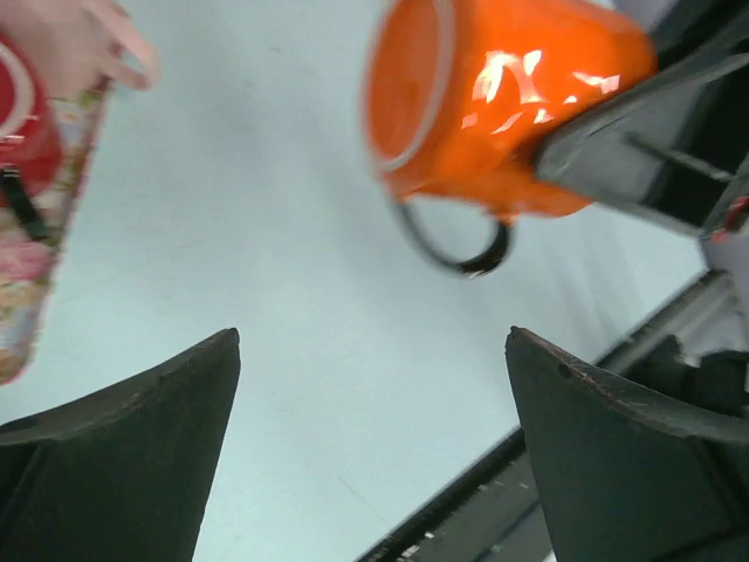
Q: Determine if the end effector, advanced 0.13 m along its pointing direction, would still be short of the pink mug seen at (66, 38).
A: yes
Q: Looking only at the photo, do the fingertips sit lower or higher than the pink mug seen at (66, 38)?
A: lower
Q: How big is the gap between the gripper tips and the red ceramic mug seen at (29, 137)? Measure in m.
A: 0.244 m
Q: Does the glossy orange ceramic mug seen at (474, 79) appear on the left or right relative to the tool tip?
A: right
